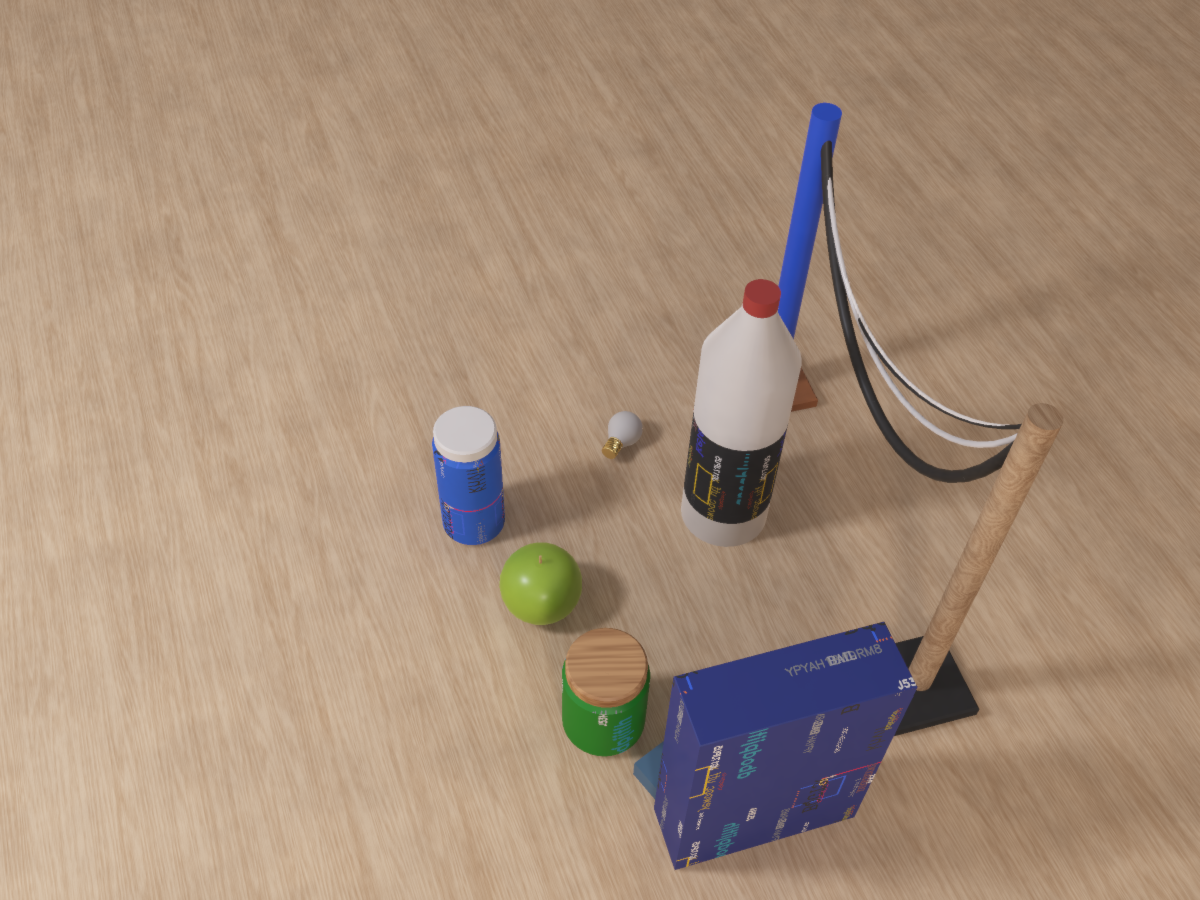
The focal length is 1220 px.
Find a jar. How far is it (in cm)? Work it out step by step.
Pixel: (605, 691)
Opposite edges: (562, 691), (648, 691)
Apparent size = 648 - 562 = 86 px
Actual size: about 7.2 cm
Distance from the camera = focal length * actual size / apparent size = 1220 * 7.2 / 86 = 102.1 cm
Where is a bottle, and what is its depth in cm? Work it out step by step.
Pixel: (740, 420)
Opposite edges: (694, 405), (788, 419)
Apparent size = sqrt((788 - 694)^2 + (419 - 405)^2) = 95 px
Actual size: about 8.4 cm
Distance from the camera = focal length * actual size / apparent size = 1220 * 8.4 / 95 = 107.9 cm
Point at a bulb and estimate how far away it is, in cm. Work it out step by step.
Pixel: (622, 433)
Opposite edges: (602, 451), (637, 416)
Apparent size = sqrt((637 - 602)^2 + (451 - 416)^2) = 49 px
Actual size: about 5.3 cm
Distance from the camera = focal length * actual size / apparent size = 1220 * 5.3 / 49 = 132.0 cm
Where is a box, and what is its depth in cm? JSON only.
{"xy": [777, 742], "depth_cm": 86.5}
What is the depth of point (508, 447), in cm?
129.4
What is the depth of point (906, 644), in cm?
114.0
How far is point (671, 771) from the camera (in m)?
0.942
